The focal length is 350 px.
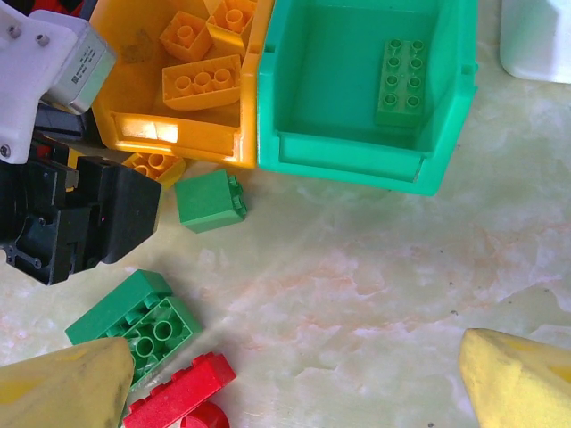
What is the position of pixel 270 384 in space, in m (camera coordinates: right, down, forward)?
(-0.012, 0.115, 0.234)

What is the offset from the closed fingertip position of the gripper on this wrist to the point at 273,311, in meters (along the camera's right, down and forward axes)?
(-0.012, 0.032, 0.153)

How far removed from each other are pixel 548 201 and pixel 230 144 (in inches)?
8.90

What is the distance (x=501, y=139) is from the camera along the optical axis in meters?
0.258

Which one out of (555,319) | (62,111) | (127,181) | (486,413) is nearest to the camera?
(486,413)

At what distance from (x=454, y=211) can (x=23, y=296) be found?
0.336 metres

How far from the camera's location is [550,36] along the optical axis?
0.716 ft

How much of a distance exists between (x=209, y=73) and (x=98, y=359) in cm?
25.3

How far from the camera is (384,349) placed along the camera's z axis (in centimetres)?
23.1

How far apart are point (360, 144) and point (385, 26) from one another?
140mm

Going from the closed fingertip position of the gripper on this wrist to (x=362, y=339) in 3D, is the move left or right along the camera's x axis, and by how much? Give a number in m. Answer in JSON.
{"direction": "right", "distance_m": 0.049}

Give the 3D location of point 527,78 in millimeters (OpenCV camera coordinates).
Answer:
(182, -103, 260)

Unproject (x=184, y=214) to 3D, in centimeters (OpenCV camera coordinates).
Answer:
(-7.1, 0.0, 23.9)

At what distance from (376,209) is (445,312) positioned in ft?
0.275

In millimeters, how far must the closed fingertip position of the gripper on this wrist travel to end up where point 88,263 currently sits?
152

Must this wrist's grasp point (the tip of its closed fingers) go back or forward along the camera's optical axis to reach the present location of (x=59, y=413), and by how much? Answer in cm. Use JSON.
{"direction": "back", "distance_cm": 2.6}

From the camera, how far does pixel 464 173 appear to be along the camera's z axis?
0.835 ft

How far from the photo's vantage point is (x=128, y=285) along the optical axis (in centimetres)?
23.1

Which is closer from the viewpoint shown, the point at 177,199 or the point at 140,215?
the point at 140,215

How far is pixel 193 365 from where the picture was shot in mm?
218

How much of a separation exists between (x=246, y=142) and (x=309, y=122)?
6.8 centimetres

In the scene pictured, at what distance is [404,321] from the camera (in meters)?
0.234

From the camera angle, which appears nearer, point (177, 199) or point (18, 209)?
point (18, 209)

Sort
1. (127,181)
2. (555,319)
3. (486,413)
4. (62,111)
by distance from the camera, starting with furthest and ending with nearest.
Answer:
(62,111) > (555,319) > (127,181) > (486,413)

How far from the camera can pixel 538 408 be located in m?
0.065

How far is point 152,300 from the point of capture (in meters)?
0.231

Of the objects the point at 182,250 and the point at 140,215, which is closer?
the point at 140,215
